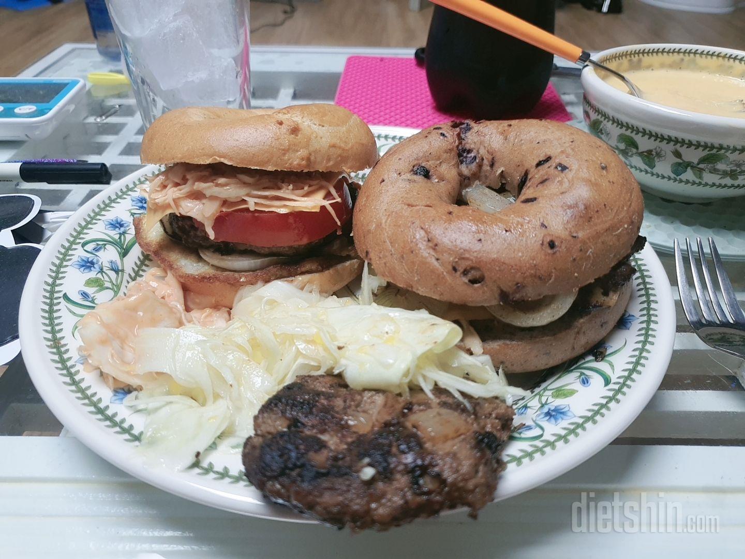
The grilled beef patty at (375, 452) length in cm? Approx. 7.7 centimeters
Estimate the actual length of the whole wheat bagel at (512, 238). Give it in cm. Approx. 10.5 centimeters
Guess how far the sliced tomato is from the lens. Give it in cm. Approx. 29.7 centimeters
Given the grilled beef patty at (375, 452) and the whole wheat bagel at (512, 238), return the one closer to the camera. The grilled beef patty
